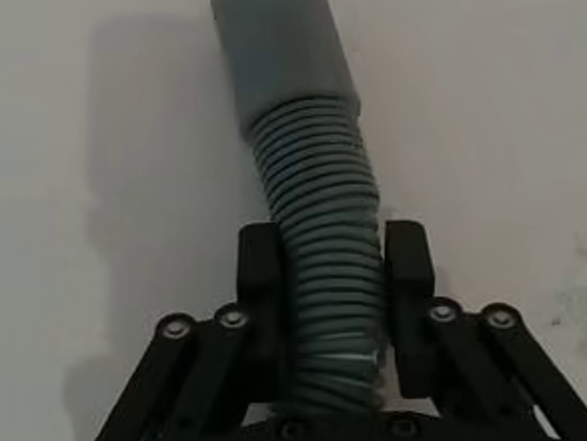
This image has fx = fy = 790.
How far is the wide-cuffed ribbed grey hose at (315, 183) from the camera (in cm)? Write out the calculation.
True size ≈ 2.4 cm
Edge pixels: (265, 192), (373, 174)
Size in pixels = √((373 − 265)² + (192 − 174)²) = 109 px
Distance from the camera = focal length × true size ÷ size in pixels = 790 × 2.4 ÷ 109 = 17.4 cm
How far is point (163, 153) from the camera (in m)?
0.18
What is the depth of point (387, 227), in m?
0.17
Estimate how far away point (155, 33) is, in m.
0.20
